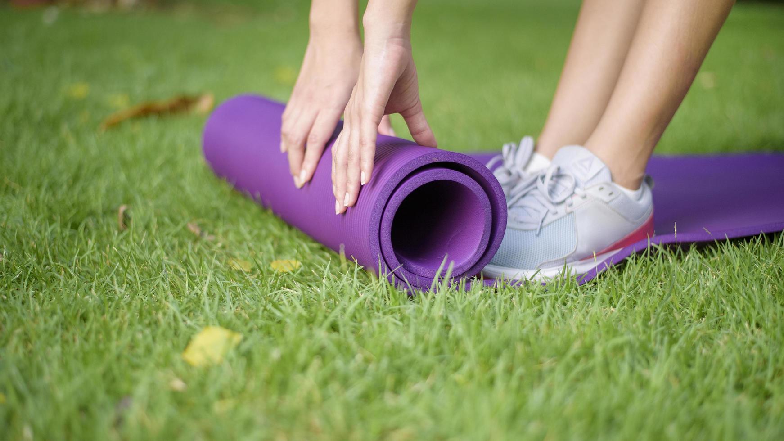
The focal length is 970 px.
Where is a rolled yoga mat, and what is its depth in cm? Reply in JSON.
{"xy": [385, 211], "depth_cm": 92.0}
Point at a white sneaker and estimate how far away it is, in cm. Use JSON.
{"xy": [570, 219], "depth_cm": 101.8}
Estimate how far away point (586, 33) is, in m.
1.20
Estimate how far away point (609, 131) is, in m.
1.03
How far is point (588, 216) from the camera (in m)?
1.02
